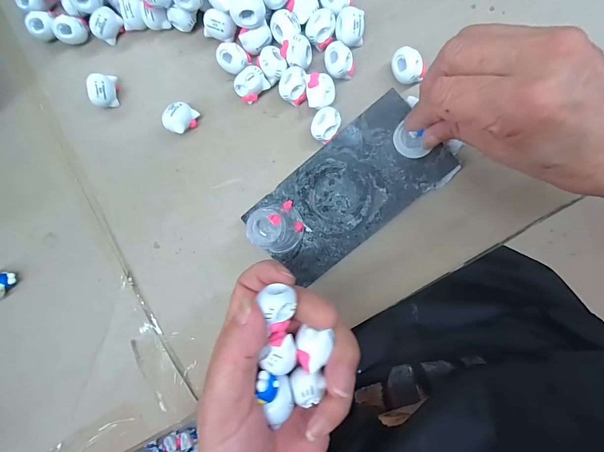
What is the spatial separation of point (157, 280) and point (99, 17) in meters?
0.226

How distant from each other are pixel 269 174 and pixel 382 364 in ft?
0.599

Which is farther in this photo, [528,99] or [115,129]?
[115,129]

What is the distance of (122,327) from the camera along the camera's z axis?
27.6cm

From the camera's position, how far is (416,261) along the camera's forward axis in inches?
10.05

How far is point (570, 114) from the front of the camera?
14.3cm

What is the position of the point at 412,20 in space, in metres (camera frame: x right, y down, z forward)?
(0.087, -0.163, 0.259)

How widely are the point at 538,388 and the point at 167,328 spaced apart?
10.01 inches

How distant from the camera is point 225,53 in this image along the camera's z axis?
26.0 centimetres

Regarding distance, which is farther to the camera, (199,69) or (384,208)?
(199,69)

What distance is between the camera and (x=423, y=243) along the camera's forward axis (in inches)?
10.02

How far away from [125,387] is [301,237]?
20.1cm

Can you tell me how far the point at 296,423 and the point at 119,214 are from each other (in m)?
0.218

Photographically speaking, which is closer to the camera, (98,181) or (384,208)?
(384,208)

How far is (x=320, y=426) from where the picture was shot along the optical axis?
17.4cm

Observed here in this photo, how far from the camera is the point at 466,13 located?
25.2 centimetres

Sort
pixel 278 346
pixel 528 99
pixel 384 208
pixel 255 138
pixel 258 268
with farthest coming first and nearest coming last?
1. pixel 255 138
2. pixel 384 208
3. pixel 258 268
4. pixel 278 346
5. pixel 528 99

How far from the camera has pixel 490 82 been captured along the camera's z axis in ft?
0.512

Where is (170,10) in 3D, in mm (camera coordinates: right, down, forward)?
(-108, -177, 268)

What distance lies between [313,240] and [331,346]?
0.087 meters

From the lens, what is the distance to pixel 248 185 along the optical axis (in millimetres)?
268

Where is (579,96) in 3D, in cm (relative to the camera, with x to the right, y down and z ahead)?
(12.1, -5.7, 14.3)

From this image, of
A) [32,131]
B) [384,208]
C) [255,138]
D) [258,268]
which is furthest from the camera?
[32,131]
